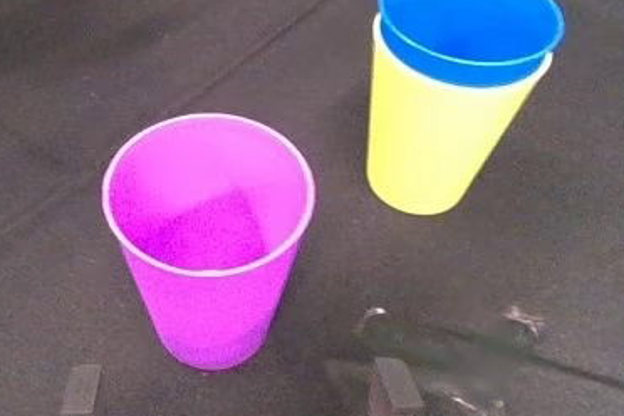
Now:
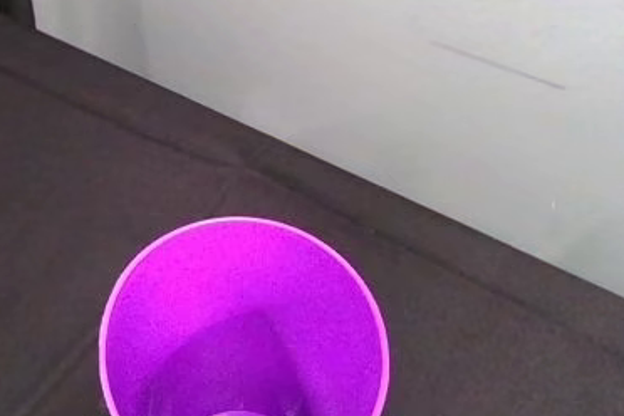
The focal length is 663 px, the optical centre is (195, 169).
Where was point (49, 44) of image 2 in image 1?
out of view
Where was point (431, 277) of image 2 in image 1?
[598, 1]
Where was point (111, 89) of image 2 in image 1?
out of view
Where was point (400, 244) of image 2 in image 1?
out of view
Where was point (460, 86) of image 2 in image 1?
out of view
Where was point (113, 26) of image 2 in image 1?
out of view
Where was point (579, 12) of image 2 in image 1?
out of view
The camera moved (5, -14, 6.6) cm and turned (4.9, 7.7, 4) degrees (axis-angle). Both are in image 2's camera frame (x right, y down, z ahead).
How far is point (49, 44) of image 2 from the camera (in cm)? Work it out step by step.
Same point in image 1: out of view, so can't triangulate
Depth by eye ≈ 52.9 cm
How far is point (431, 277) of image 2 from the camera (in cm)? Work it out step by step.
Same point in image 1: (598, 1)
Lens distortion: small
With the camera's turn undone = (598, 1) rotated by (-4.9, -7.7, -4) degrees = (469, 47)
Shift in y = 47 - 277 = -230 px
Pixels from centre = 47 - 169 = -122 px
Depth = (focal length * move down - pixels from centre * move ahead) / shift = (663 * (-14) - (-122) * 6.6) / (-230) = (-9282 - (-805.2)) / (-230) = -8476.8 / (-230) = 36.9 cm
